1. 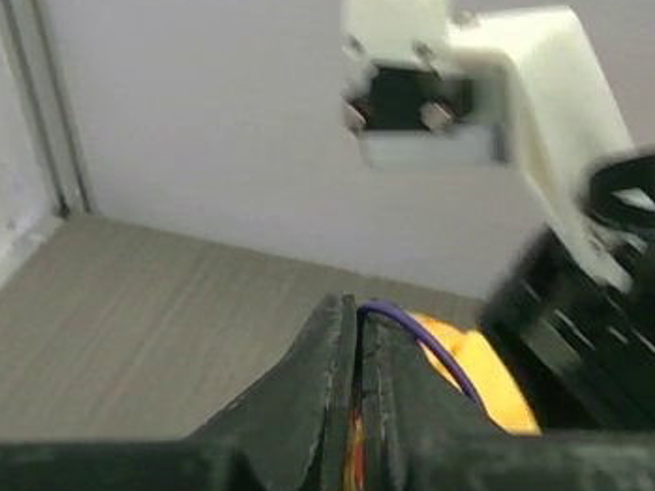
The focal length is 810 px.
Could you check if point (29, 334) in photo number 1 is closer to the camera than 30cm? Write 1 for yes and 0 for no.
0
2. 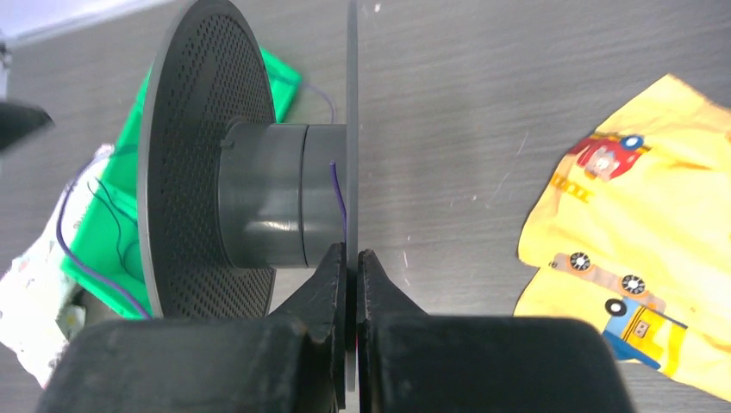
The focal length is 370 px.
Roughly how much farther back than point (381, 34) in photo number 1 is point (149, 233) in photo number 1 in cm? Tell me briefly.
Roughly 56.1cm.
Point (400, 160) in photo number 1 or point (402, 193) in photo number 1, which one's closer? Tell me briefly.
point (400, 160) in photo number 1
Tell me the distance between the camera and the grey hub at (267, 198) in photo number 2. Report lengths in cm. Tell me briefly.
16.2cm from the camera.
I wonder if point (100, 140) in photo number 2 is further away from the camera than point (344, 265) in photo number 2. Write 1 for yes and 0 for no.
1
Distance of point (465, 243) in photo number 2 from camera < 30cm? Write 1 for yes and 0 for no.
0
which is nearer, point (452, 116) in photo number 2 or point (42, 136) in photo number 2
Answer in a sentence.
The nearer one is point (452, 116) in photo number 2.
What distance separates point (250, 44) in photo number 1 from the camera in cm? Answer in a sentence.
The depth is 62.1cm.
